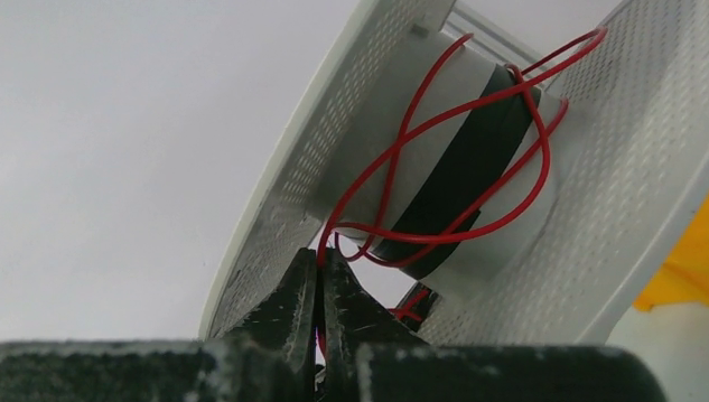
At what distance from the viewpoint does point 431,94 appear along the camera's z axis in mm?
156

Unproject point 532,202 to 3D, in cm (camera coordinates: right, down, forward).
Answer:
(5.2, 0.0, 14.6)

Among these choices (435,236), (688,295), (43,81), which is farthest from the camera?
(43,81)

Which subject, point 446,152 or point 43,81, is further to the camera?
point 43,81

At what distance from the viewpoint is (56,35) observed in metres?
0.628

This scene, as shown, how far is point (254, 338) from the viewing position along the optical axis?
0.262 ft

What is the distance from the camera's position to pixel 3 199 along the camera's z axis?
0.570 metres

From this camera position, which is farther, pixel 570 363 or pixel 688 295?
pixel 688 295

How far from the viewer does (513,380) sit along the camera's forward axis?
0.034 metres

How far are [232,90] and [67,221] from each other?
27.1 cm

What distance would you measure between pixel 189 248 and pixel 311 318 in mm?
536

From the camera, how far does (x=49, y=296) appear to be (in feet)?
1.812

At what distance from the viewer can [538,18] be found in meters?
0.666

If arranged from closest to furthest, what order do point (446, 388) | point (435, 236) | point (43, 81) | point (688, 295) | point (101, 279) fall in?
point (446, 388)
point (435, 236)
point (688, 295)
point (101, 279)
point (43, 81)

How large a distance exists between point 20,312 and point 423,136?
591mm

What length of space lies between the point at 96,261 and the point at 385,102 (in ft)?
1.773

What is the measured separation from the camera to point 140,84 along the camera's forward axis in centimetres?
63.2

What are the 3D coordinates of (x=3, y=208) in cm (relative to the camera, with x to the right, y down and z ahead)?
(-43.7, 1.0, 56.7)

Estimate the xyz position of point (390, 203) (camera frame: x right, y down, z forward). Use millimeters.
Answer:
(11, 1, 158)

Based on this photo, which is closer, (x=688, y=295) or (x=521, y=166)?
(x=521, y=166)

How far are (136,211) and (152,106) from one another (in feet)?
0.470

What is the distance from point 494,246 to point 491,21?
2.124 feet

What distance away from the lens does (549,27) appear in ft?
2.193
